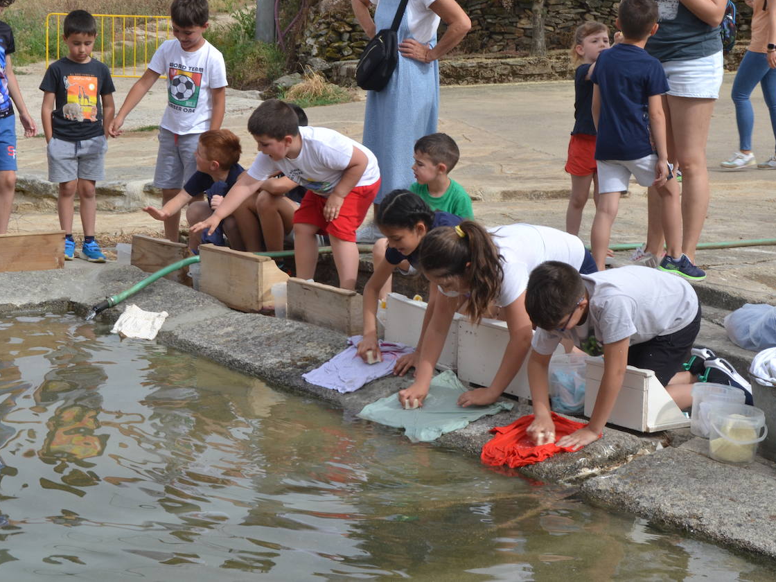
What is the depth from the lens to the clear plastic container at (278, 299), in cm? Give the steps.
Opposite edges: (278, 282), (279, 317)
True size parallel to the image plane ≈ 19.4 cm
Size in pixels = √((279 − 278)² + (317 − 282)²) = 35 px
Focal length ≈ 990 px
Depth = focal length × true size / size in pixels = 990 × 19.4 / 35 = 548.7 cm
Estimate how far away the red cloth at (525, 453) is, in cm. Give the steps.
Opposite edges: (482, 449), (586, 424)
True size parallel to the image plane ≈ 40.2 cm
Size in pixels = √((586 − 482)² + (449 − 424)²) = 107 px
Depth = focal length × true size / size in pixels = 990 × 40.2 / 107 = 371.9 cm
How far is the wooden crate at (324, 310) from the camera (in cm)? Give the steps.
Opposite edges: (286, 297), (362, 316)
True size parallel to the image plane ≈ 40.4 cm
Size in pixels = √((362 − 286)² + (316 − 297)²) = 78 px
Depth = focal length × true size / size in pixels = 990 × 40.4 / 78 = 512.8 cm
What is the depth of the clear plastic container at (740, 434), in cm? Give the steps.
Opposite edges: (738, 404), (738, 464)
True size parallel to the image plane ≈ 21.7 cm
Size in pixels = 464 − 404 = 60 px
Depth = focal length × true size / size in pixels = 990 × 21.7 / 60 = 358.1 cm
